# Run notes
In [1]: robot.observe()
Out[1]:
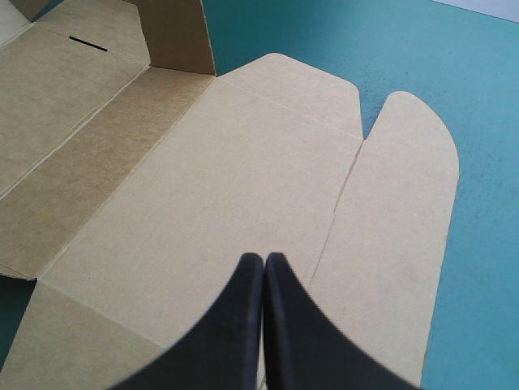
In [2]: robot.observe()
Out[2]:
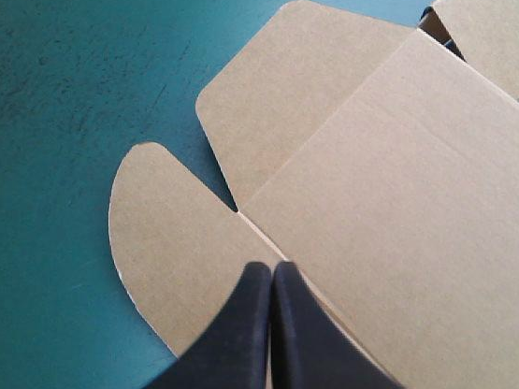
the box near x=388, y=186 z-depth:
316 millimeters
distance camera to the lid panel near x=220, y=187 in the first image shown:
383 millimeters
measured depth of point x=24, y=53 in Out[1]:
488 millimeters
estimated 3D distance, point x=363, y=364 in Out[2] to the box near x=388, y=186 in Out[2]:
252 millimeters
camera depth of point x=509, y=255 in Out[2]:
292 millimeters
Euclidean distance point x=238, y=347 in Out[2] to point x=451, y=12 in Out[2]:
324 millimeters
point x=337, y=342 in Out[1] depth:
74 millimeters
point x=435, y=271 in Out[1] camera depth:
346 millimeters
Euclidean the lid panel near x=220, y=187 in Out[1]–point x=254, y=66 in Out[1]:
199 millimeters
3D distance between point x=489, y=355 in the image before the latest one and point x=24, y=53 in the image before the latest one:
569 millimeters
